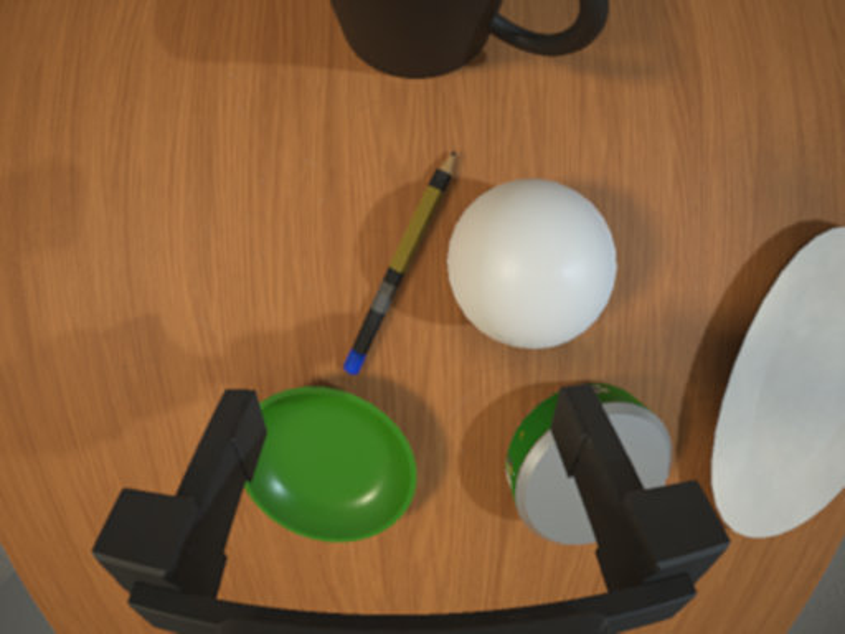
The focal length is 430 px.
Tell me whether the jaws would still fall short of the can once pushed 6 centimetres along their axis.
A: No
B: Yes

A

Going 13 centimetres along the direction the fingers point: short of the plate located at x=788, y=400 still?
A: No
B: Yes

A

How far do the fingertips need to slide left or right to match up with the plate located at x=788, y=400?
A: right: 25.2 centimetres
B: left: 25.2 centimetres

A

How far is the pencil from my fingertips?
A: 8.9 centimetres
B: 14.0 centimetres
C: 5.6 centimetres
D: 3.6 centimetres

A

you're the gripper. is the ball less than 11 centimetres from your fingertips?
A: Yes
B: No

A

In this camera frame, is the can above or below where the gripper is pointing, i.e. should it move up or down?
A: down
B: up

A

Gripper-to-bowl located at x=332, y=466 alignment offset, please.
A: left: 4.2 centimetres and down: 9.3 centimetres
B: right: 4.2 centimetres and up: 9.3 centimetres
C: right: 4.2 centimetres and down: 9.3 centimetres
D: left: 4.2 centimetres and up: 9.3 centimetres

A

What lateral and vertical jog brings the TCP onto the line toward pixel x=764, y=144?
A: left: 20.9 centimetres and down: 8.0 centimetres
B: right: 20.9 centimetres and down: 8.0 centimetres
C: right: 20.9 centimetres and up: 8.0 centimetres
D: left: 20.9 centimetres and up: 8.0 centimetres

C

